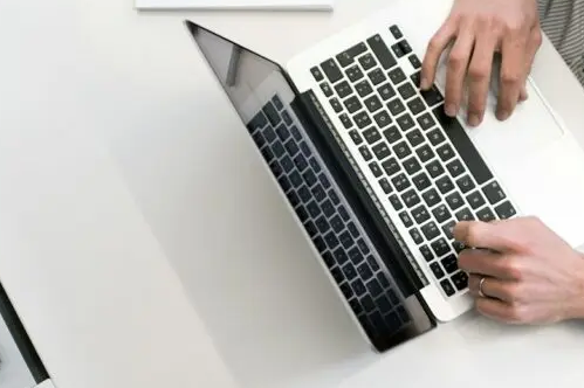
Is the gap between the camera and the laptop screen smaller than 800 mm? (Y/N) N
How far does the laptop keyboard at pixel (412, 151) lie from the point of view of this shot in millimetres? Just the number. 1168
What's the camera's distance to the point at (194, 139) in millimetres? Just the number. 1244
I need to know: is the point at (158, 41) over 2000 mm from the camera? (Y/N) N
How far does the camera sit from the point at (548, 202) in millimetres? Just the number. 1167
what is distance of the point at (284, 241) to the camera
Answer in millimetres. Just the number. 1208
